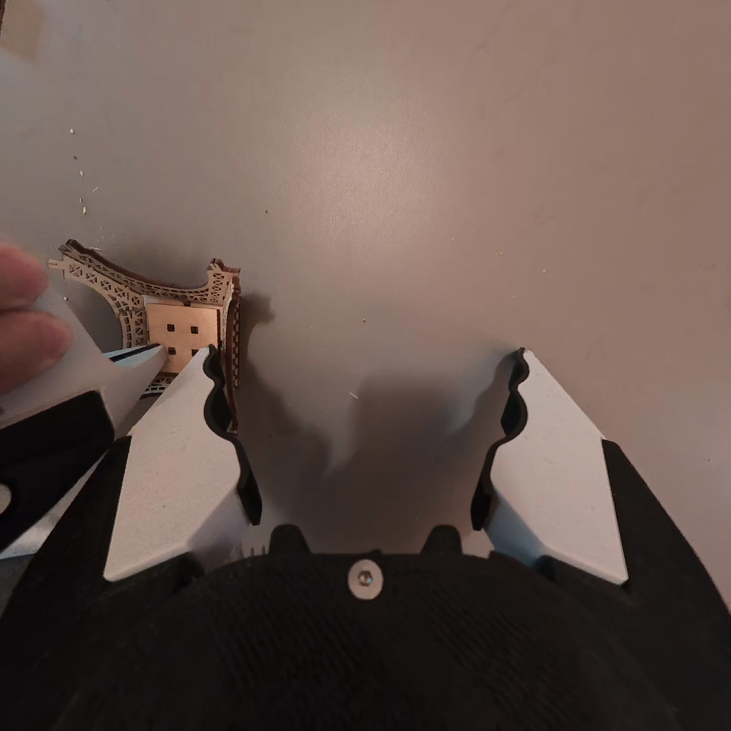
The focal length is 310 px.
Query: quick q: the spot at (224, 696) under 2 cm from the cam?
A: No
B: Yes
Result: A
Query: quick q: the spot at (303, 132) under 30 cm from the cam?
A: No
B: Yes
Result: B
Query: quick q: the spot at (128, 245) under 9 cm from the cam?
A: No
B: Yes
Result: A
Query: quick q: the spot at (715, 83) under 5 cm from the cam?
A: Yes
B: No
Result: B
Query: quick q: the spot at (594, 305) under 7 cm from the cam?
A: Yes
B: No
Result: B
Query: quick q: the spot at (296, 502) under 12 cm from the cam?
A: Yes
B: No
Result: B
